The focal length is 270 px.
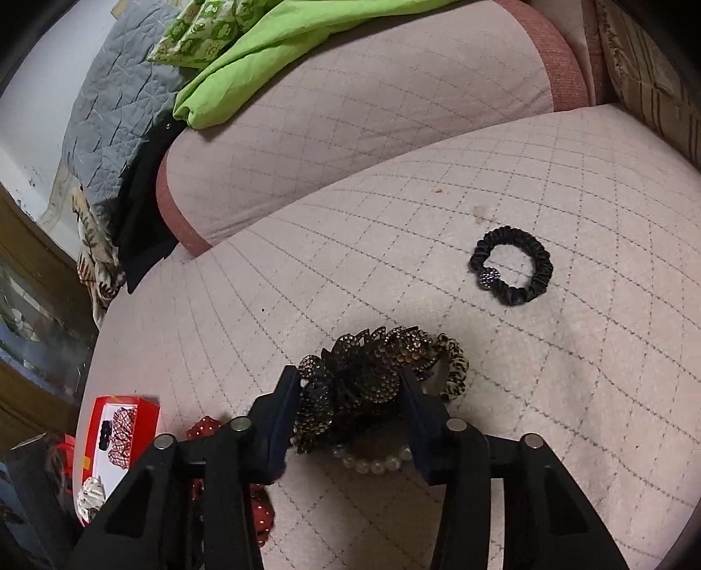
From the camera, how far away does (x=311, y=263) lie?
9.69 inches

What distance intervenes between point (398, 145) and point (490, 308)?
0.862 ft

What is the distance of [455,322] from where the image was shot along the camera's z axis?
15.2cm

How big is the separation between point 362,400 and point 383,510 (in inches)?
2.86

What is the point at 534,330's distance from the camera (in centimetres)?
12.3

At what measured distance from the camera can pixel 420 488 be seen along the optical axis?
0.113 metres

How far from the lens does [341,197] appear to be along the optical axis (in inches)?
11.56

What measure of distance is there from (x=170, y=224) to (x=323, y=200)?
1.114ft

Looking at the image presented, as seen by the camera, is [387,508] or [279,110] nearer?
[387,508]

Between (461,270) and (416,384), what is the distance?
0.327ft

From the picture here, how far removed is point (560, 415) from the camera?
9.4 cm

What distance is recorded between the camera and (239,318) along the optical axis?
25.6 centimetres

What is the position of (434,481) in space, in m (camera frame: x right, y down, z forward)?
(0.026, 0.053, 0.064)

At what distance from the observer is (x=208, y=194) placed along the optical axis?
373mm

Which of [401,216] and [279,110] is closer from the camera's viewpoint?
[401,216]

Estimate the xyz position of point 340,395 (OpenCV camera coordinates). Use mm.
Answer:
(-3, 40, 112)

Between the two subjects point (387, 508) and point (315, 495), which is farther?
point (315, 495)

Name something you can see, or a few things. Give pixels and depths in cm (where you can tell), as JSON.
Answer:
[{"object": "dark rhinestone flower clip", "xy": [364, 377], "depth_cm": 11.4}, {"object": "leopard-print scrunchie", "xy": [456, 368], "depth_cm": 12.8}, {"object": "black scrunchie", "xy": [513, 270], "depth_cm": 14.7}, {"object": "pearl bracelet", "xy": [373, 463]}]
